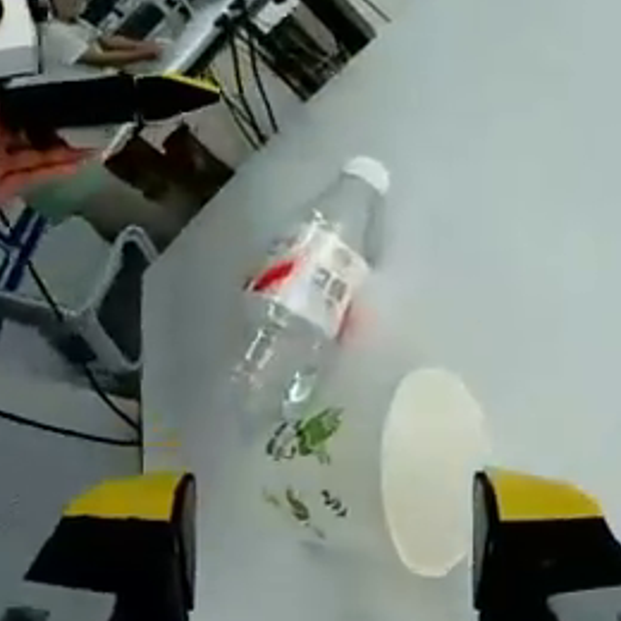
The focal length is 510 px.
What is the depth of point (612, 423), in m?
0.155
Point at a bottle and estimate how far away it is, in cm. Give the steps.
Location: (314, 271)
Edges: (260, 270), (347, 310)
Apparent size = √((347 − 260)² + (310 − 270)²) = 96 px
Actual size ≈ 5.2 cm
Depth = focal length × actual size ÷ apparent size = 510 × 5.2 ÷ 96 = 27.6 cm
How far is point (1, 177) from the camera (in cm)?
26.6
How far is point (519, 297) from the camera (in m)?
0.221
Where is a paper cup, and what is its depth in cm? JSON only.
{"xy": [369, 474], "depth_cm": 14.2}
